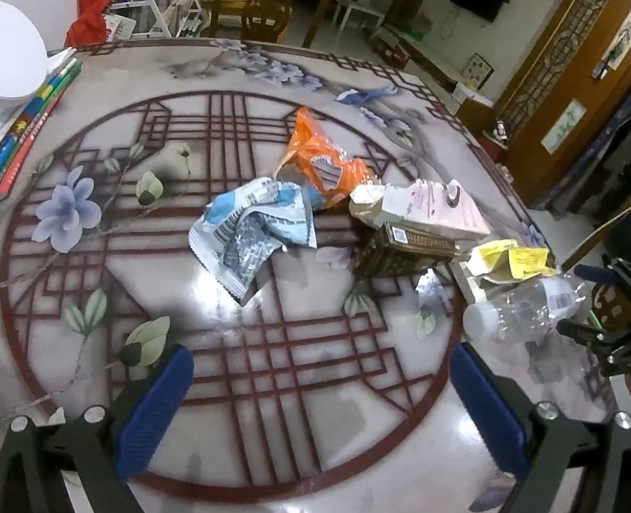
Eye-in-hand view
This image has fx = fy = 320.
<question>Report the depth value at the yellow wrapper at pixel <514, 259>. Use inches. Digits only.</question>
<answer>10.1</answer>
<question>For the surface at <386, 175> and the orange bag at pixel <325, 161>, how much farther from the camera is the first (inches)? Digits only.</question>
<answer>4.5</answer>
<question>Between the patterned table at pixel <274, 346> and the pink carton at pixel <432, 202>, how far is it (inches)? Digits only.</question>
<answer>6.7</answer>
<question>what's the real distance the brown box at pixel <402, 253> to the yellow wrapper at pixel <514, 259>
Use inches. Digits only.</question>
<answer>5.1</answer>
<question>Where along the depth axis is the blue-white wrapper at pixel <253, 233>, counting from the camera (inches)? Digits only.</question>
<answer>8.2</answer>
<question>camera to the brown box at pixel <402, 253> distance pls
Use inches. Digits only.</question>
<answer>8.9</answer>
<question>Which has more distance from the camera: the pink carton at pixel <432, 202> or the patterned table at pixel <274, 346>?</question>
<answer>pink carton</answer>
